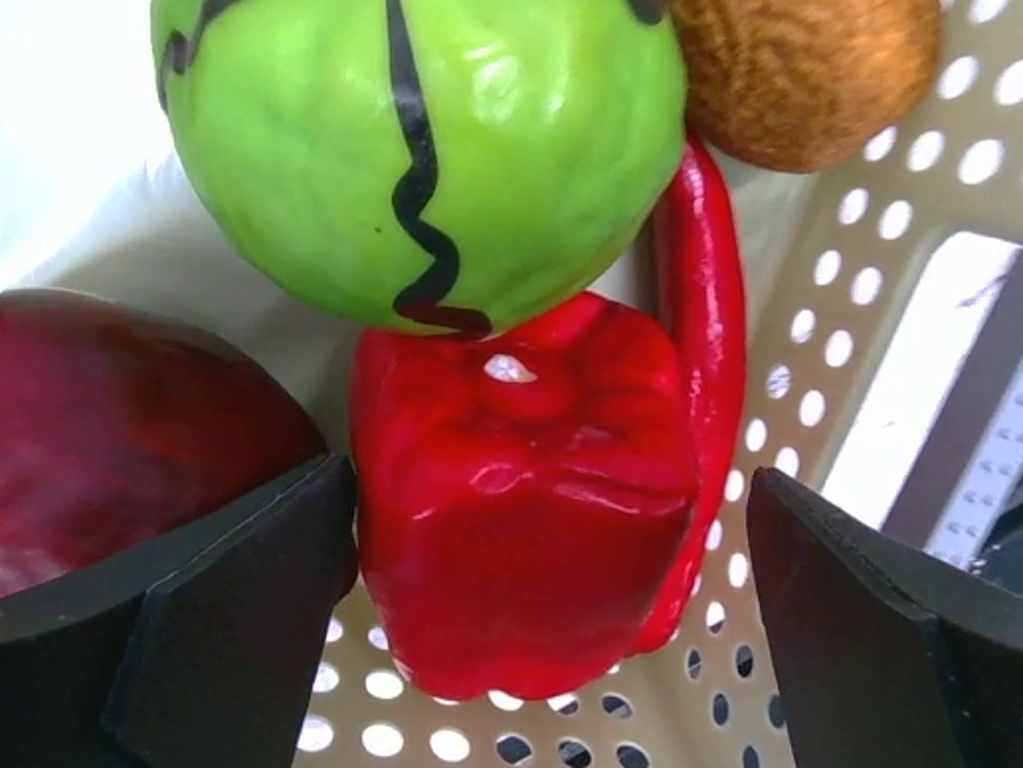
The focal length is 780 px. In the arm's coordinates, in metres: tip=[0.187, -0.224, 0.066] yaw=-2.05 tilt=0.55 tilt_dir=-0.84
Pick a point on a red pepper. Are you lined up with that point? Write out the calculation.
Red pepper: at (525, 458)
Spot straight below the gripper: (544, 487)
Gap right in the picture ≈ -0.005 m
Gap up in the picture ≈ 0.012 m
Picture right, in the arm's axes = (cos(yaw), sin(yaw)) = (cos(-2.05), sin(-2.05)) = (-0.461, -0.887)
Picture up, in the arm's axes = (-sin(yaw), cos(yaw)) = (0.887, -0.461)
Move = gap right * picture right + gap up * picture up = -0.005 * (-0.461, -0.887) + 0.012 * (0.887, -0.461) = (0.013, -0.001) m
Target = tip + move = (0.187, -0.224) + (0.013, -0.001) = (0.200, -0.225) m
Length of the move = sqrt(0.013^2 + (-0.001)^2) = 0.013 m
Lined up (within 0.02 m)? 0.013 < 0.02, so yes
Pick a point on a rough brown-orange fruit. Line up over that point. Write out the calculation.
Rough brown-orange fruit: at (806, 8)
Spot straight below the gripper: (544, 487)
Gap right in the picture ≈ 0.048 m
Gap up in the picture ≈ 0.085 m
Picture right, in the arm's axes = (cos(yaw), sin(yaw)) = (cos(-2.05), sin(-2.05)) = (-0.461, -0.887)
Picture up, in the arm's axes = (-sin(yaw), cos(yaw)) = (0.887, -0.461)
Move = gap right * picture right + gap up * picture up = 0.048 * (-0.461, -0.887) + 0.085 * (0.887, -0.461) = (0.053, -0.082) m
Target = tip + move = (0.187, -0.224) + (0.053, -0.082) = (0.240, -0.306) m
Length of the move = sqrt(0.053^2 + (-0.082)^2) = 0.098 m
Already lined up (within 0.02 m)? 0.098 >= 0.02, so no
